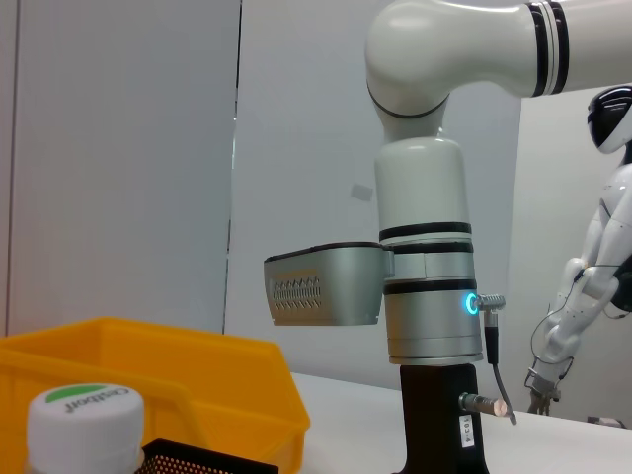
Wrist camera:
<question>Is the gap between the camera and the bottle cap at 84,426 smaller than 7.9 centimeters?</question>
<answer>No.</answer>
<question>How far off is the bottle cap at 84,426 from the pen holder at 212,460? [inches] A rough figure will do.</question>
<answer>Just about 6 inches.</answer>
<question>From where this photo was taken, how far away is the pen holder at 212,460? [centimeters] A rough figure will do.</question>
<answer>It's about 31 centimeters away.</answer>
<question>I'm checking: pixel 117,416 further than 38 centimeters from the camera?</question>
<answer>No.</answer>
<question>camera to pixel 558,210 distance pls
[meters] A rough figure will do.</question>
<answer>About 2.41 meters from the camera.</answer>
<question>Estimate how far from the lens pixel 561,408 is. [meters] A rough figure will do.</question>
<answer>I'd estimate 2.45 meters.</answer>
